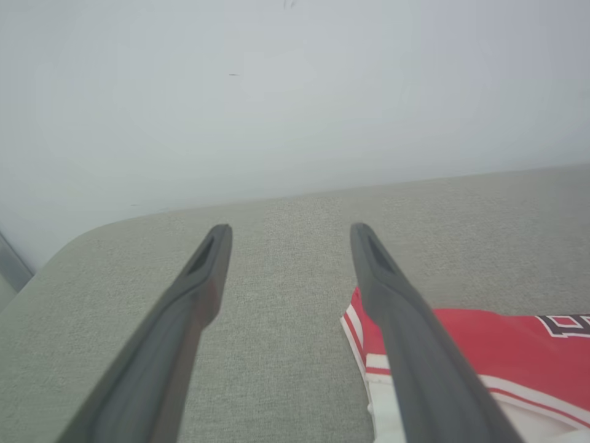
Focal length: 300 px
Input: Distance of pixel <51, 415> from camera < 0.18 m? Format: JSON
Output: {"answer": false}
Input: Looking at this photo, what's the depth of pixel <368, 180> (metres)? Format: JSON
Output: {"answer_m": 0.613}
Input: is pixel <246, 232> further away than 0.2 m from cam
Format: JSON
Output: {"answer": true}
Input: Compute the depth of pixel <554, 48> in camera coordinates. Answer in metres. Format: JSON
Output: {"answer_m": 0.477}
